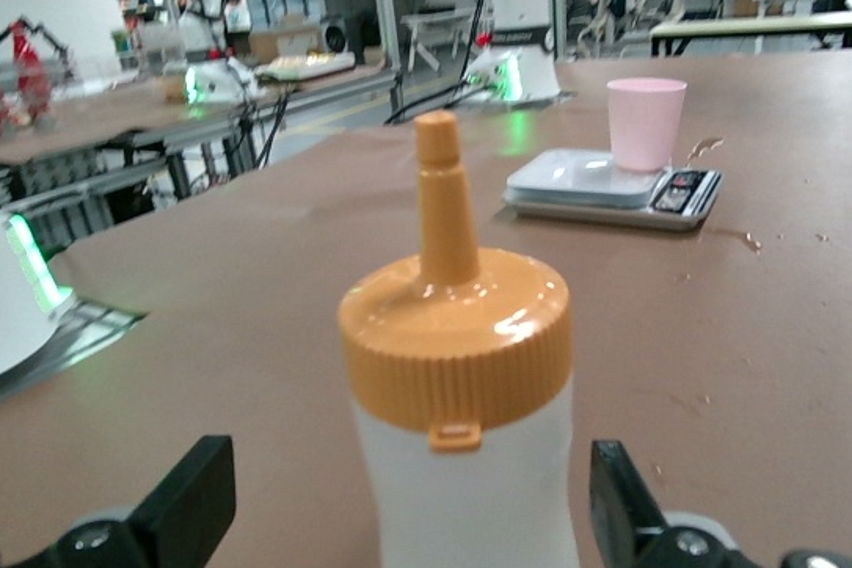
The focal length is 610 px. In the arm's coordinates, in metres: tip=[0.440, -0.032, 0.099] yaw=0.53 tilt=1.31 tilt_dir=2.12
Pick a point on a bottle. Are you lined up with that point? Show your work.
Bottle: at (462, 480)
Spot straight below the gripper: (417, 451)
Error right in the picture ≈ 0.013 m
Error up in the picture ≈ -0.026 m
Picture right, in the arm's axes = (cos(yaw), sin(yaw)) = (cos(0.53), sin(0.53)) = (0.863, 0.506)
Picture up, in the arm's axes = (-sin(yaw), cos(yaw)) = (-0.506, 0.863)
Move = error right * picture right + error up * picture up = 0.013 * (0.863, 0.506) + (-0.026) * (-0.506, 0.863) = (0.024, -0.016) m
Target = tip + move = (0.440, -0.032) + (0.024, -0.016) = (0.464, -0.048) m
Distance to move = sqrt(0.024^2 + (-0.016)^2) = 0.029 m
Lined up (within 0.02 m)? 0.029 >= 0.02, so no
